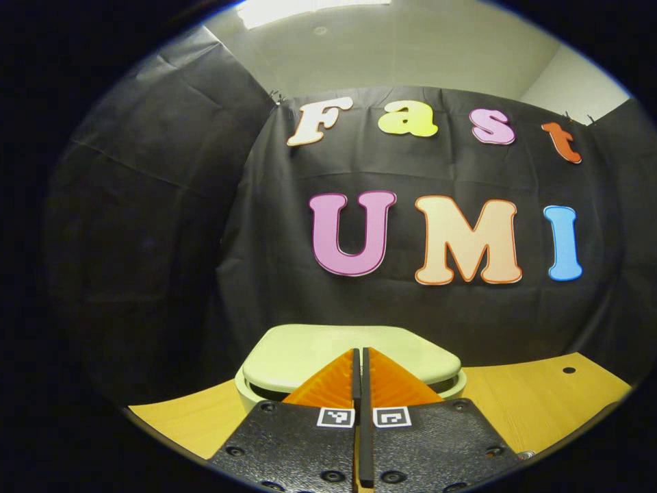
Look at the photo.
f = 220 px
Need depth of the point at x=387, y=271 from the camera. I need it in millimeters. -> 616 mm.
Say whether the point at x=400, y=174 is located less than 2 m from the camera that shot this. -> Yes.
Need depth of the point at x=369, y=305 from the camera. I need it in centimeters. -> 64.0 cm.
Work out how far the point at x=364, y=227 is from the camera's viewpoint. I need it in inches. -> 25.6 in.
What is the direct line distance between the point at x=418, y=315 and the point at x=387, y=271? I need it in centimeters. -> 18.0 cm.
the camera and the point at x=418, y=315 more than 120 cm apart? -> No.
